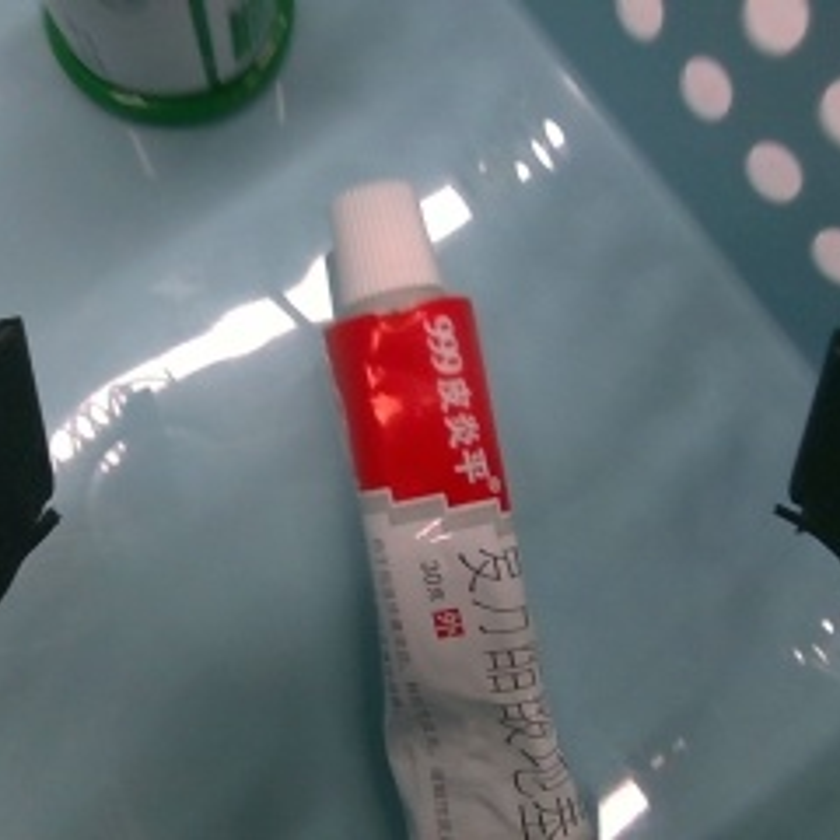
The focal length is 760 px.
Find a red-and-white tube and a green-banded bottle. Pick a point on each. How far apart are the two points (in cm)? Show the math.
Red-and-white tube: at (442, 526), depth ≈ 10.0 cm
Green-banded bottle: at (169, 54), depth ≈ 10.6 cm
Difference in the image plane ≈ 7.6 cm
Depth difference = 10.6 − 10.0 = 0.6 cm
Straight-line distance = √(difference in the image plane² + depth difference²) = √(7.6² + 0.6²) = 7.6 cm
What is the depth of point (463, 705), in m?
0.102
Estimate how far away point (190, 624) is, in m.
0.116
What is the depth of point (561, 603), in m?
0.117
